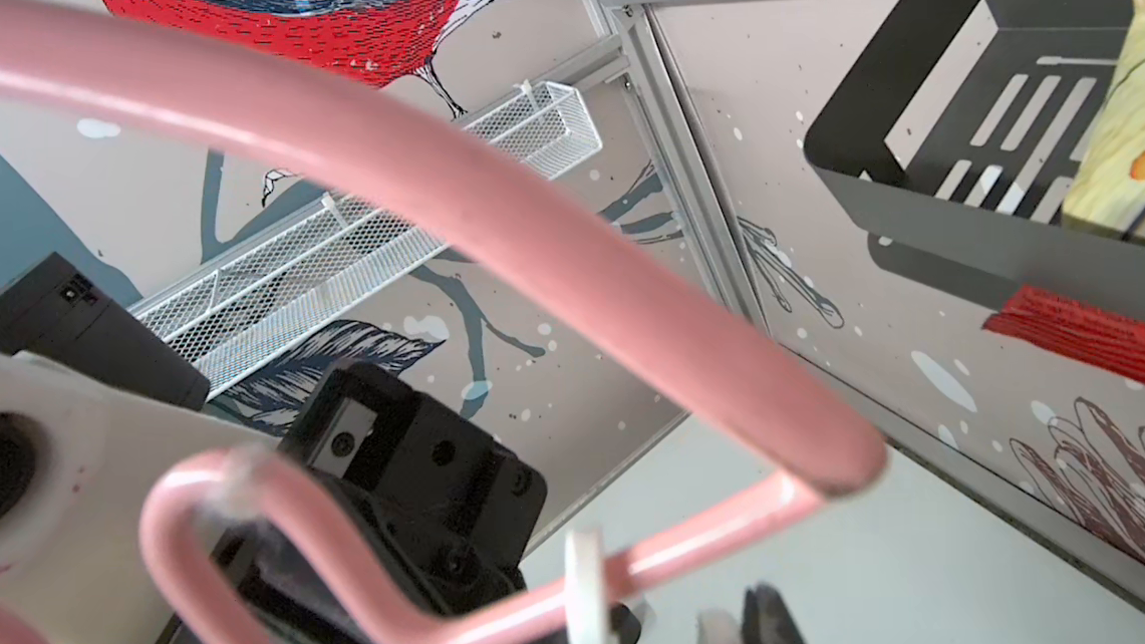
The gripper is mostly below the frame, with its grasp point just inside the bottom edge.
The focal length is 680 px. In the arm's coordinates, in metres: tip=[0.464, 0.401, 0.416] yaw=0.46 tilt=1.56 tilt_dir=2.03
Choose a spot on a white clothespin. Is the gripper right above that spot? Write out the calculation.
White clothespin: at (599, 634)
Going straight down, the gripper lands at: (662, 614)
Offset right in the image ≈ 0.000 m
Offset up in the image ≈ -0.016 m
Image right, in the arm's axes = (cos(yaw), sin(yaw)) = (cos(0.46), sin(0.46)) = (0.896, 0.444)
Image up, in the arm's axes = (-sin(yaw), cos(yaw)) = (-0.444, 0.896)
Move = offset right × image right + offset up × image up = 0.000 × (0.896, 0.444) + (-0.016) × (-0.444, 0.896) = (0.007, -0.014) m
Goal = tip + move = (0.464, 0.401) + (0.007, -0.014) = (0.471, 0.387) m
Length of the move = √(0.007² + (-0.014)²) = 0.016 m
Lined up (within 0.02 m)? 0.016 < 0.02, so yes
